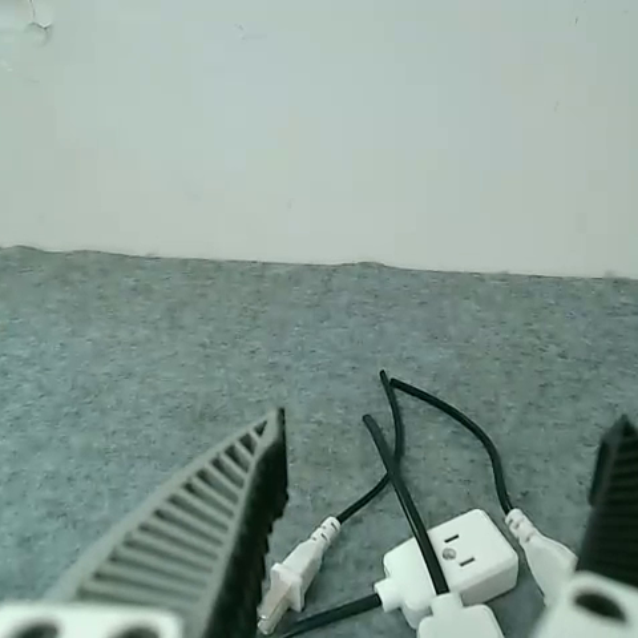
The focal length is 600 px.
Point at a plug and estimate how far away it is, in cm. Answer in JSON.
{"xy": [291, 577], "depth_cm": 24.1}
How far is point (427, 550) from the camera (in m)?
0.238
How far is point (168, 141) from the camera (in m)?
0.466
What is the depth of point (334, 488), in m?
0.296
